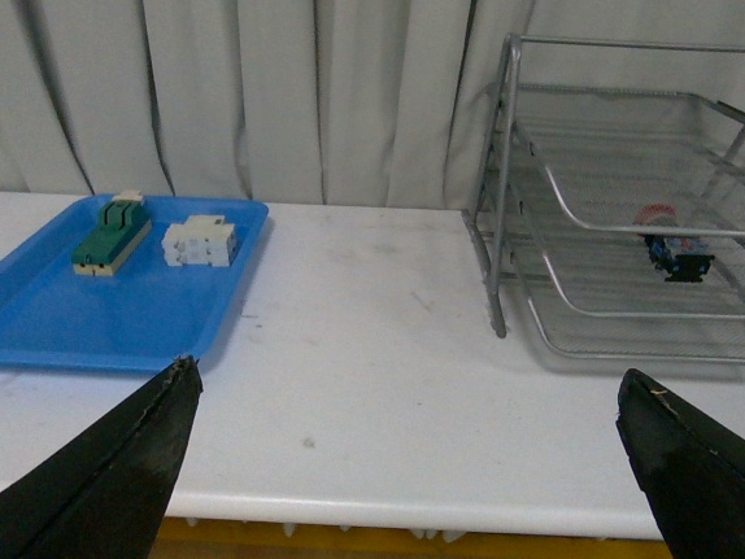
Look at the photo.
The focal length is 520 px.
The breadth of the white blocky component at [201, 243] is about 3.2 inches.
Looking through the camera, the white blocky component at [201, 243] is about 22.9 inches away.
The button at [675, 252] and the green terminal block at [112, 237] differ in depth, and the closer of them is the button.
